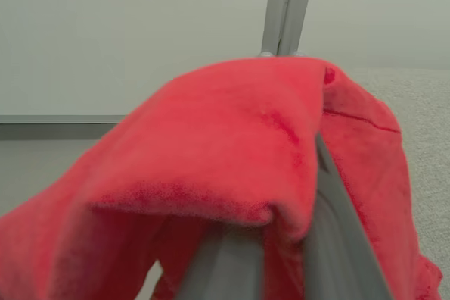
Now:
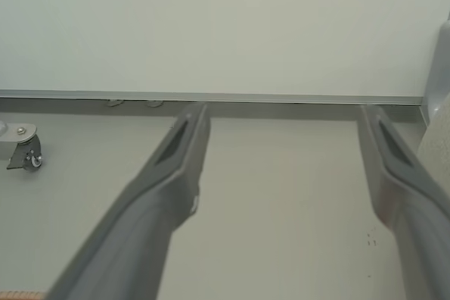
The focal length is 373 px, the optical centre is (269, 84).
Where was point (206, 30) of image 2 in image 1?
[43, 55]
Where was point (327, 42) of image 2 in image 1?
[162, 69]
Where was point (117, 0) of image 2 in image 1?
out of view
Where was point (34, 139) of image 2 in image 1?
out of view
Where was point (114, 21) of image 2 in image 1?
out of view
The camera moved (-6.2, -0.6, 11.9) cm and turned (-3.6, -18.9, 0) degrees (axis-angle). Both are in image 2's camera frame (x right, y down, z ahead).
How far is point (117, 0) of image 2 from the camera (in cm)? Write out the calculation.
Same point in image 1: out of view, so can't triangulate
Depth by eye ≈ 62.0 cm
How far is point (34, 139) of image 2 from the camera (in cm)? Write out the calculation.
Same point in image 1: out of view, so can't triangulate
Depth by eye ≈ 66.9 cm
